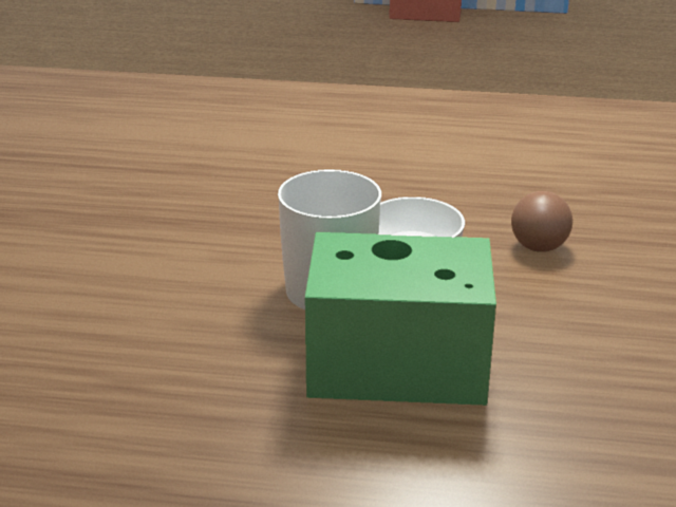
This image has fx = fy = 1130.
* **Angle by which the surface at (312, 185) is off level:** 89°
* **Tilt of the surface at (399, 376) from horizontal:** 90°
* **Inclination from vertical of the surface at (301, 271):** 3°
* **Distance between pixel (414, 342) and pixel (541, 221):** 18.7 centimeters
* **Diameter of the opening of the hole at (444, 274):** 1.2 centimeters
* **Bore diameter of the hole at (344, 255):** 1.1 centimeters
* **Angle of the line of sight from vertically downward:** 60°
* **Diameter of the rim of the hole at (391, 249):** 2.4 centimeters
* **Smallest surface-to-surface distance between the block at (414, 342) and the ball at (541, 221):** 9.9 centimeters
